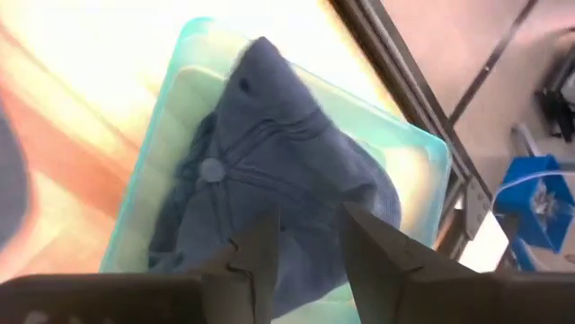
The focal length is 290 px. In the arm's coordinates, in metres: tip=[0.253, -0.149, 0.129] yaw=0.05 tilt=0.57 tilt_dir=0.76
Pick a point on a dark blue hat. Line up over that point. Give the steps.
Dark blue hat: pixel (270, 162)
Going straight down, the gripper lands at: (235, 189)
Error right in the image ≈ 0.020 m
Error up in the image ≈ 0.019 m
Image right, in the arm's axes = (cos(yaw), sin(yaw)) = (cos(0.05), sin(0.05)) = (0.999, 0.050)
Image up, in the arm's axes = (-sin(yaw), cos(yaw)) = (-0.050, 0.999)
Move = error right * image right + error up * image up = 0.020 * (0.999, 0.050) + 0.019 * (-0.050, 0.999) = (0.019, 0.020) m
New position = tip + move = (0.253, -0.149) + (0.019, 0.020) = (0.272, -0.129) m
Distance to move = sqrt(0.019^2 + 0.020^2) = 0.028 m
Lined up before moving (within 0.02 m)? 0.028 >= 0.02, so no
